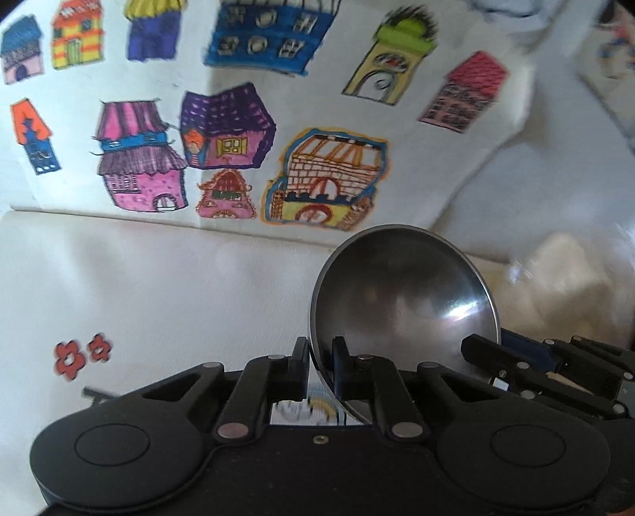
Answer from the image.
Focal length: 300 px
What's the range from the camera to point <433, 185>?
21.1 cm
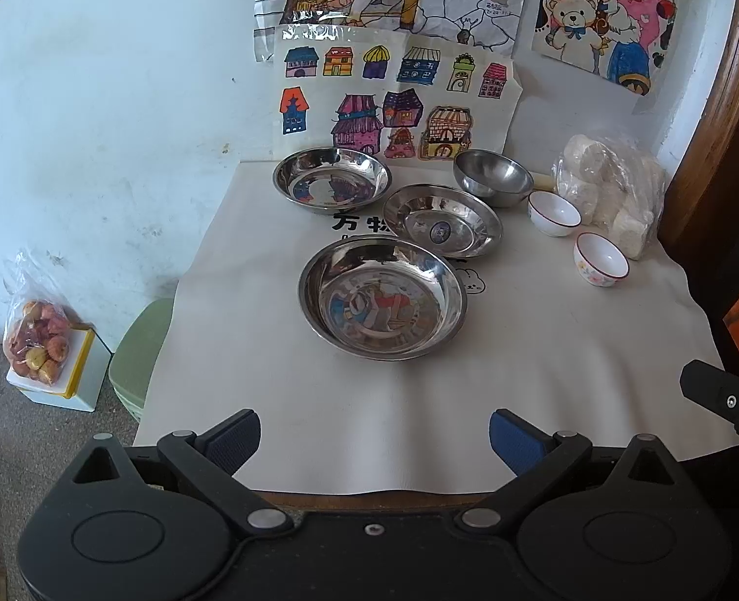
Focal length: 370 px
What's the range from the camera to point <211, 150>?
54.1 cm
